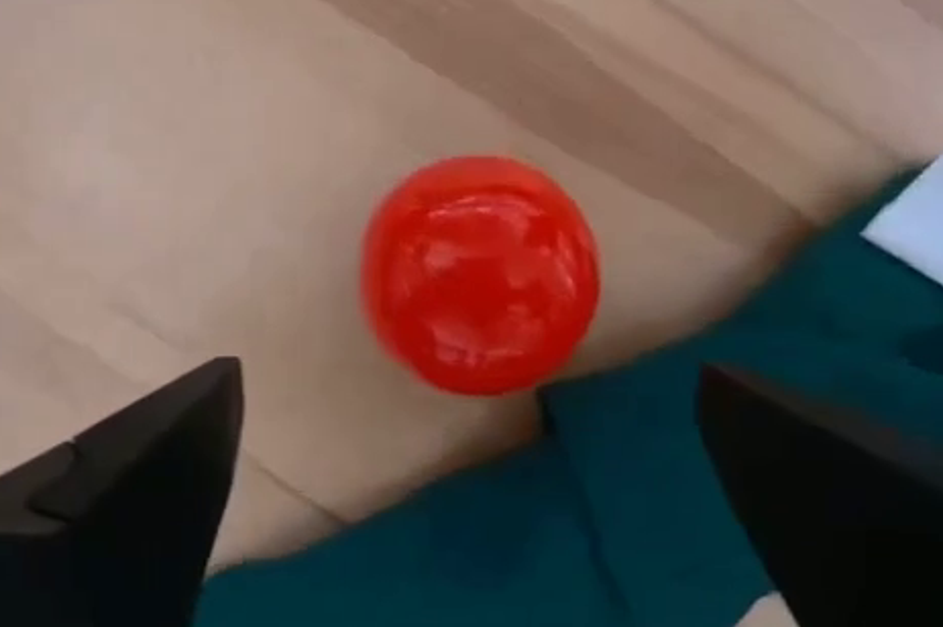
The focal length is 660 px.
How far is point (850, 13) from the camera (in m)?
0.18
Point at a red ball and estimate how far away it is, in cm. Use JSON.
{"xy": [479, 243], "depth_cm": 14.2}
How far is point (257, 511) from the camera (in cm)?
18.0
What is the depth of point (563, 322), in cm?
13.9
